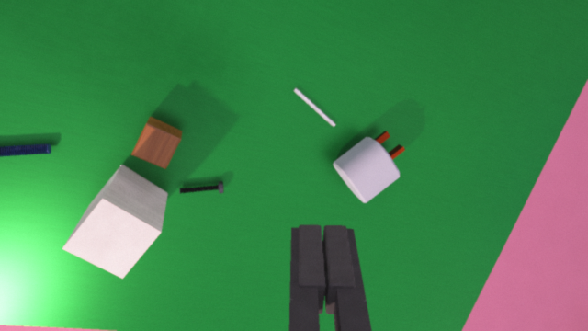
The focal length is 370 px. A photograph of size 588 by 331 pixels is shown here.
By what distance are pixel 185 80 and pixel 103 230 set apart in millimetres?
131

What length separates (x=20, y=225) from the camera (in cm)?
30.4

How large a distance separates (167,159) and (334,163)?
0.148m

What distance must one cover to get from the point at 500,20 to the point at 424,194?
0.610ft

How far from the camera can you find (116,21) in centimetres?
27.4

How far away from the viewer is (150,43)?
28.4cm

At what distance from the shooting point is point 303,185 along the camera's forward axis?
1.175ft

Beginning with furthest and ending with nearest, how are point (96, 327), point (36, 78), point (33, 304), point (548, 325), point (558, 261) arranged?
point (548, 325), point (558, 261), point (96, 327), point (33, 304), point (36, 78)

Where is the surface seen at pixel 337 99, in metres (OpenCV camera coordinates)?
(0.040, -0.061, 0.338)

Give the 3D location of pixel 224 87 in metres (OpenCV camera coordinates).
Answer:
(-0.059, -0.066, 0.309)

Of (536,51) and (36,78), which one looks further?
(536,51)

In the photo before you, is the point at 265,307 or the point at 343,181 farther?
the point at 265,307

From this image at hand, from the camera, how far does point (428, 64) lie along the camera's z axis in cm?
34.9

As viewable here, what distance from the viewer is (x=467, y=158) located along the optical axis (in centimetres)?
39.7

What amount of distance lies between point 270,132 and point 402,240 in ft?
0.657

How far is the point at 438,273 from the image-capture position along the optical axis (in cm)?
44.3

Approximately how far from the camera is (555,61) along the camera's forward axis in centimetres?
38.4
